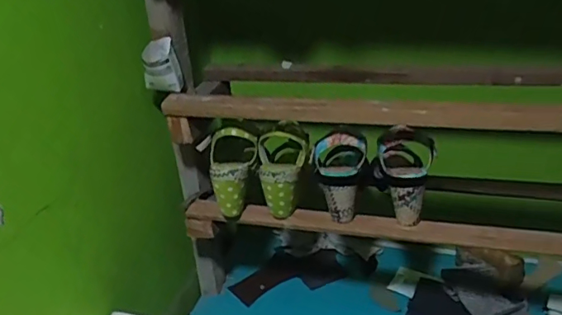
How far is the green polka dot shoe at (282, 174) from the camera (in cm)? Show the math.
Edge pixels: (291, 133), (273, 216)
Real span across the line of sight: about 13.6 cm
Span in pixels = sqrt((291 - 273)^2 + (216 - 133)^2) = 85 px
Focal length: about 530 px
Depth = focal length * real span / span in pixels = 530 * 13.6 / 85 = 84.8 cm
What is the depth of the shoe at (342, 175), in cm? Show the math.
Edge pixels: (353, 130), (334, 220)
Real span across the line of sight: about 14.3 cm
Span in pixels = sqrt((353 - 334)^2 + (220 - 130)^2) = 92 px
Depth = focal length * real span / span in pixels = 530 * 14.3 / 92 = 82.4 cm
